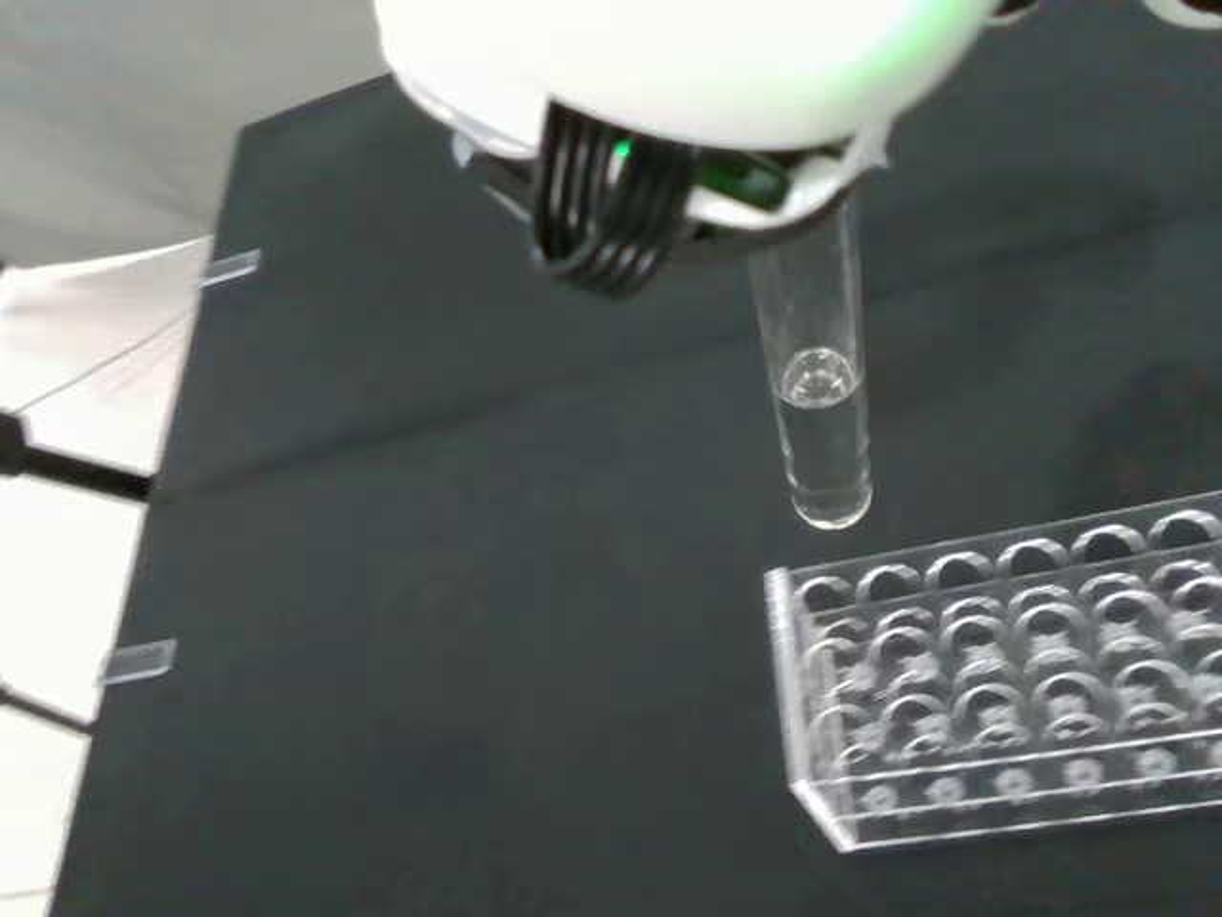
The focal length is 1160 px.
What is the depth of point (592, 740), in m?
0.502
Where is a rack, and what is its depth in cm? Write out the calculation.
Location: (1012, 681)
Edges: (990, 535), (1029, 828)
Apparent span = sqrt((1029 - 990)^2 + (828 - 535)^2) = 296 px
True span: about 10.6 cm
Depth = focal length * true span / apparent span = 1160 * 10.6 / 296 = 41.5 cm
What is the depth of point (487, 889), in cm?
48.4
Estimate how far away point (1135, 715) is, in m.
0.423
